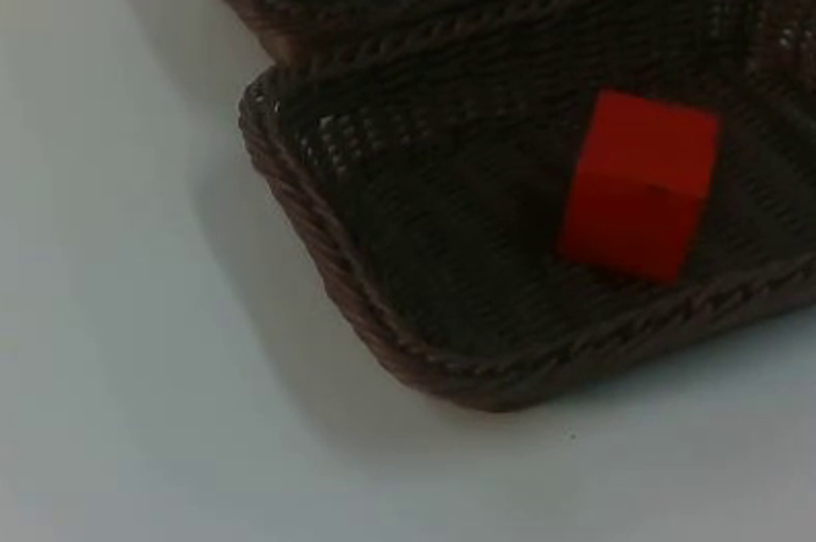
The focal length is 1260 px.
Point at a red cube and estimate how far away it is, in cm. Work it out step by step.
Pixel: (638, 185)
Edges: (617, 269), (663, 103)
Apparent size = √((663 − 617)² + (269 − 103)²) = 172 px
Physical size ≈ 6.8 cm
Depth = focal length × physical size / apparent size = 1260 × 6.8 / 172 = 49.8 cm
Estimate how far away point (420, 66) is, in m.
0.548
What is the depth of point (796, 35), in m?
0.581
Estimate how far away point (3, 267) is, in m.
0.555
